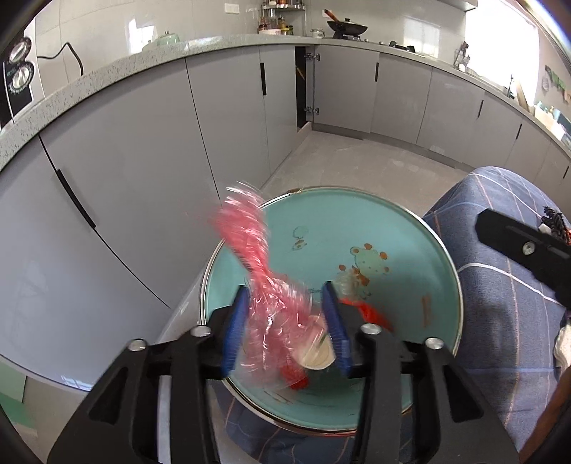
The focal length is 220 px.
Operator: Along the viewing direction, how far away is the spot at column 147, row 304? No need to be exact. Answer in a sentence.
Robot: I'd estimate 54 cm.
Operator: Between the spot at column 278, row 156 and the spot at column 159, row 202, what's closest to the camera? Tell me briefly.
Robot: the spot at column 159, row 202
Operator: Give the 3D distance separating the spot at column 357, row 247 and the spot at column 159, row 202. No need to be exact. Tell me briefly.
Robot: Close to 48 cm.
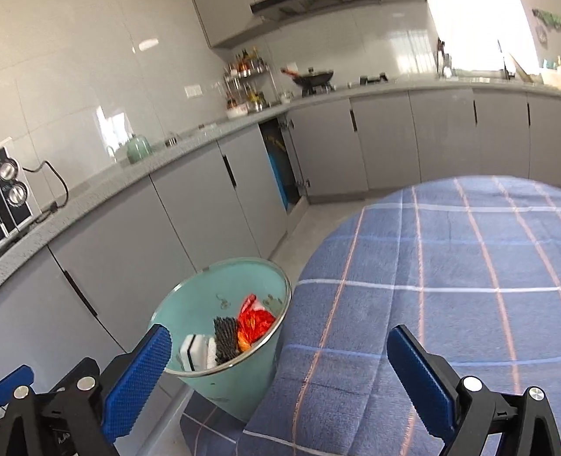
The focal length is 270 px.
Operator: Along the viewing direction, how far away is the spot at column 246, row 250? No need to be exact. Answer in a sentence.
Robot: I'd estimate 125 cm.
Operator: Between the spot at column 126, row 186 and the spot at column 166, row 207, what's closest to the camera? Tell me briefly.
Robot: the spot at column 126, row 186
Operator: Give the 3D distance separating the spot at column 126, row 186 and the spot at column 356, row 73. No need to be exact. Tell me briefly.
Robot: Close to 195 cm.
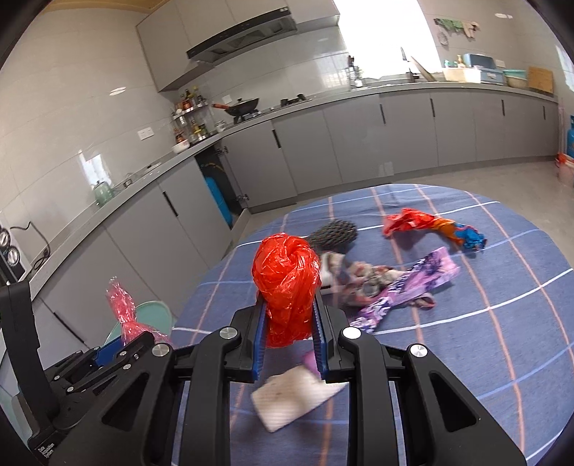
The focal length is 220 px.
Operator: Along the viewing direction, how far away is the spot at column 250, row 84? No need to be exact. Answer in a sentence.
Robot: I'd estimate 179 cm.
Operator: Between the spot at column 453, row 219 and the spot at column 264, row 213, what's closest to the camera? Tell me briefly.
Robot: the spot at column 453, row 219
Operator: Give the 3D distance separating the spot at column 250, row 84 and the spot at column 203, row 115. No need to be exact. Tell me briefly.
Robot: Close to 59 cm.
